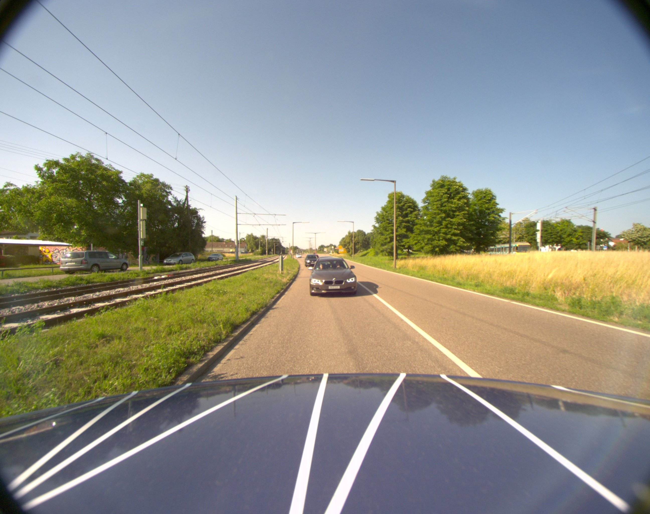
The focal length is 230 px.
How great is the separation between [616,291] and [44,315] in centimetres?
1474

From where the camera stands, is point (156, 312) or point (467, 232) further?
point (467, 232)

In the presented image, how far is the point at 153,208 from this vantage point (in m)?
29.3

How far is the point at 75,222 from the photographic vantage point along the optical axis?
77.0 feet

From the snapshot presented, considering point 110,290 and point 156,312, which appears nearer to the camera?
point 156,312

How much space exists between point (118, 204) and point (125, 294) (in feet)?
99.9

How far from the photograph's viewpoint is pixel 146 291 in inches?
354

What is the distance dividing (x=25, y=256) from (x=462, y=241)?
54.9 metres

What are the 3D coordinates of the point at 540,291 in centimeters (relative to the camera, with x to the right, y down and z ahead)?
(759, 111, 808)

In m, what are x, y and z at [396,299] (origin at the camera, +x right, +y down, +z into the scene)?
(2.53, 1.45, 8.29)

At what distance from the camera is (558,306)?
22.1ft

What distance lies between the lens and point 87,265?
1568 centimetres

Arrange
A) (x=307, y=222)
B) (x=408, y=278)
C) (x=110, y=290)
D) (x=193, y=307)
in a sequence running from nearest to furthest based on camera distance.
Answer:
(x=193, y=307)
(x=110, y=290)
(x=408, y=278)
(x=307, y=222)

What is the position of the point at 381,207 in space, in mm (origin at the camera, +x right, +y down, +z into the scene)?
(8877, -8384, 36666)

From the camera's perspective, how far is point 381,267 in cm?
2554

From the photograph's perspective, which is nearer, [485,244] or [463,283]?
[463,283]

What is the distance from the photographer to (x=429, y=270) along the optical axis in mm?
16989

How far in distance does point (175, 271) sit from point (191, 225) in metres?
20.3

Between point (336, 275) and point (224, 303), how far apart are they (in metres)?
4.02

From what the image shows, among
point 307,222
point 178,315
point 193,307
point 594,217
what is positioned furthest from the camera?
point 307,222

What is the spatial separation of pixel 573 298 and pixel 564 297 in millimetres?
248

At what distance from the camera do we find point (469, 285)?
35.0ft

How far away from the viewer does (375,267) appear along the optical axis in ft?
88.0
